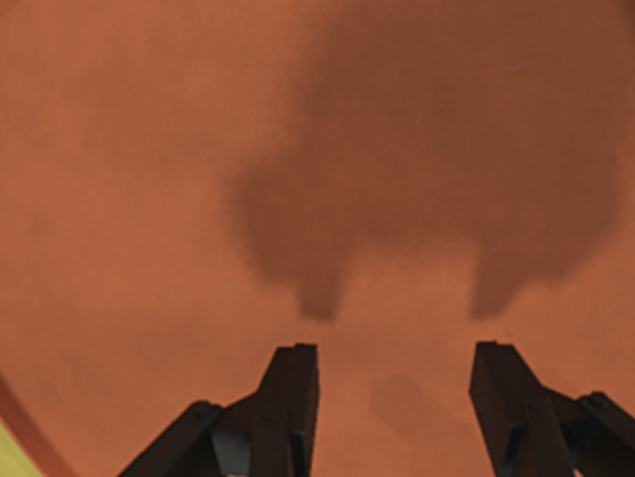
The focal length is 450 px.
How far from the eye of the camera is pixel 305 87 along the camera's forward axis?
117 mm

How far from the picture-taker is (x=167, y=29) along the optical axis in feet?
0.378

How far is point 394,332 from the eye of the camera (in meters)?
0.137

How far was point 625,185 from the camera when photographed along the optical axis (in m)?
0.116

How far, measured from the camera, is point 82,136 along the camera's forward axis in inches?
5.00

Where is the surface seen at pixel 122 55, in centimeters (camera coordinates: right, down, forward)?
(-5.9, -5.4, 11.8)

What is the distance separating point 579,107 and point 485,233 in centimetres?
4.7

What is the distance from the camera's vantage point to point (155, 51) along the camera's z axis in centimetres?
11.7

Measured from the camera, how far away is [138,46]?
117mm

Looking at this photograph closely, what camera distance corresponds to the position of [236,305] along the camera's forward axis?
0.456 feet

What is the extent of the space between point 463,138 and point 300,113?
0.046 metres

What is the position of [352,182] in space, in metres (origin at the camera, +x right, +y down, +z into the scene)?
(0.010, -0.016, 0.124)

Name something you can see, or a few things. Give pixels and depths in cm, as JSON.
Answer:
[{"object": "tray", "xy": [323, 189], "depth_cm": 12.5}]
